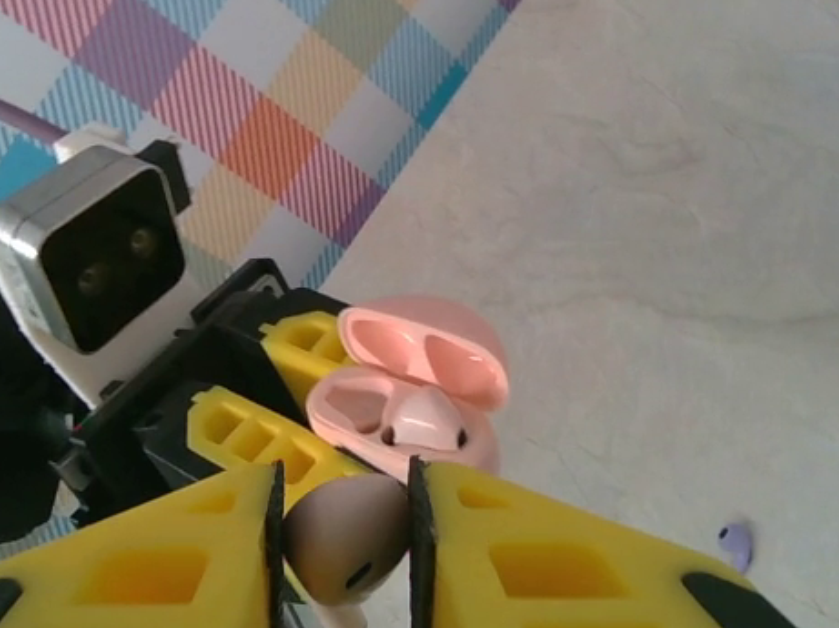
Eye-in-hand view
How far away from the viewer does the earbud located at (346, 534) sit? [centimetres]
8.2 centimetres.

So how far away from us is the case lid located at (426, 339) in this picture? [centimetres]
16.8 centimetres.

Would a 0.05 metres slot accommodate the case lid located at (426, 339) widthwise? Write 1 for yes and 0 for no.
1

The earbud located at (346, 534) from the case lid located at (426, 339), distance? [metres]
0.088 metres.

